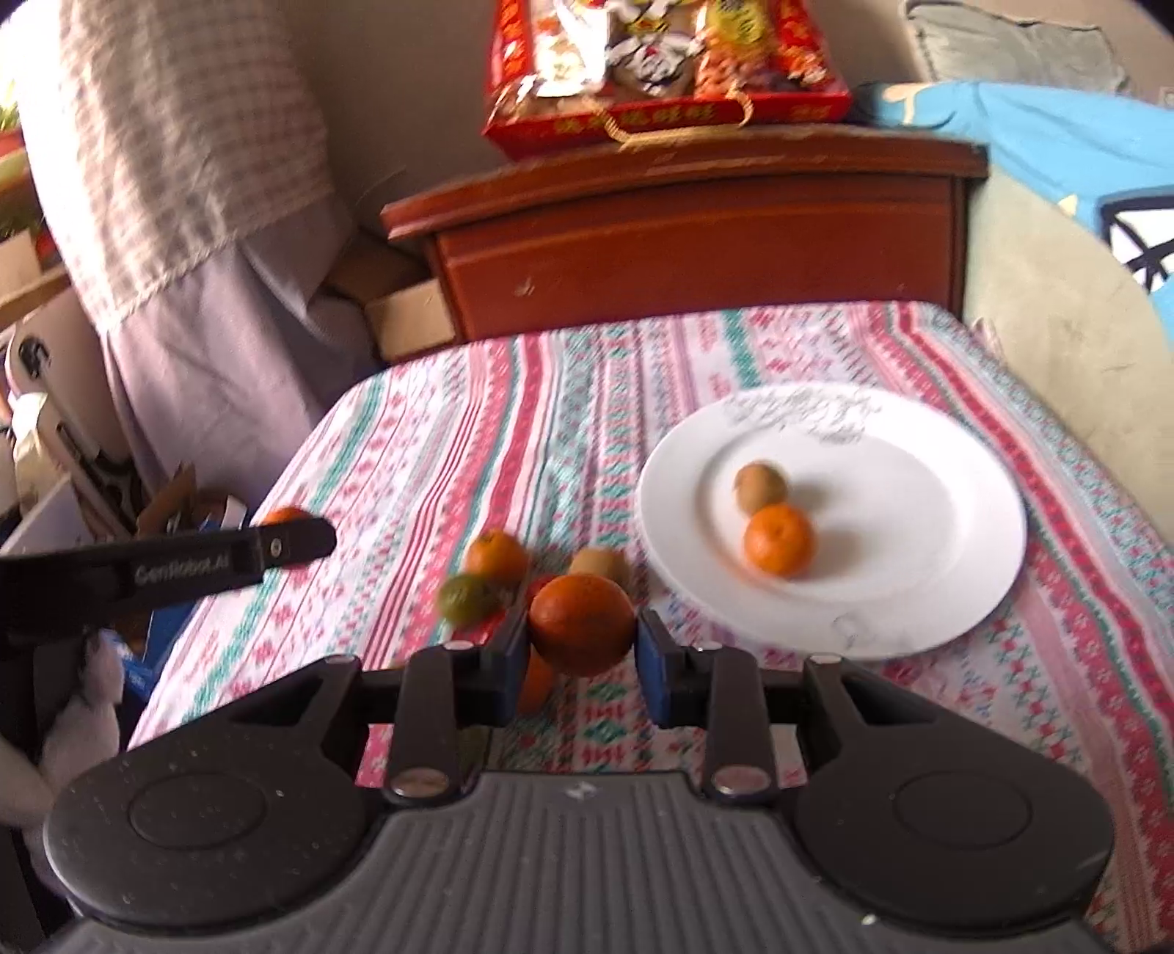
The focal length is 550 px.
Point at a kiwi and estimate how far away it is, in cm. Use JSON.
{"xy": [760, 485], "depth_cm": 26.0}
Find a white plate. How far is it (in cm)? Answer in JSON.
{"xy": [915, 511], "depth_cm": 25.0}
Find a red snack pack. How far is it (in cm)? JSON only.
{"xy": [577, 71], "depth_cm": 46.4}
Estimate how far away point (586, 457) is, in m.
0.349
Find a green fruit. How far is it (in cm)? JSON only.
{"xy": [467, 597], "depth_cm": 24.6}
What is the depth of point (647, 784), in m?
0.056
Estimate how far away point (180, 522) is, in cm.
54.1
